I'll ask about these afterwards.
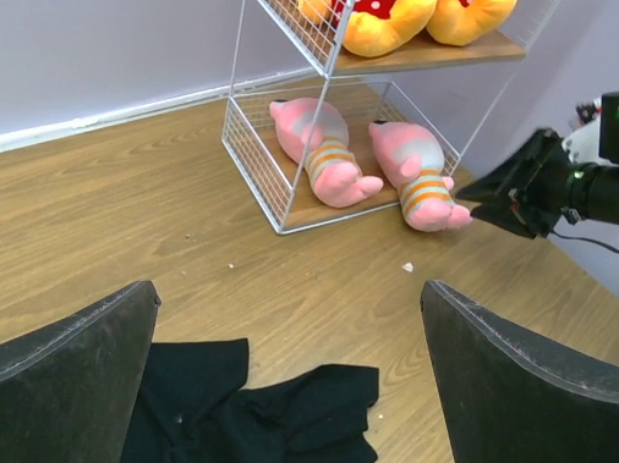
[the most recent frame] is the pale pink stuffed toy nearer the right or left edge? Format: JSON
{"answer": "right"}
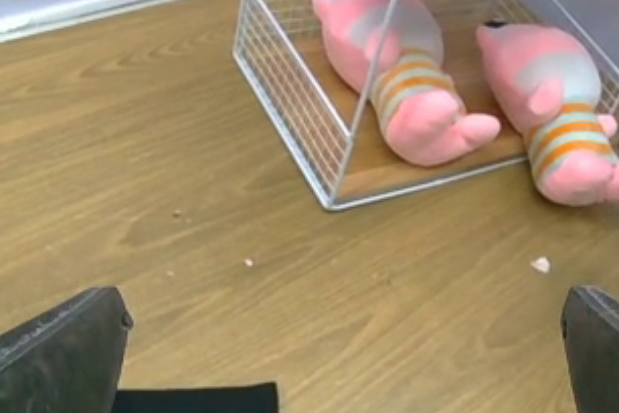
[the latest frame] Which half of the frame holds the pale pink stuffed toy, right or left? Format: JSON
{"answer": "right"}
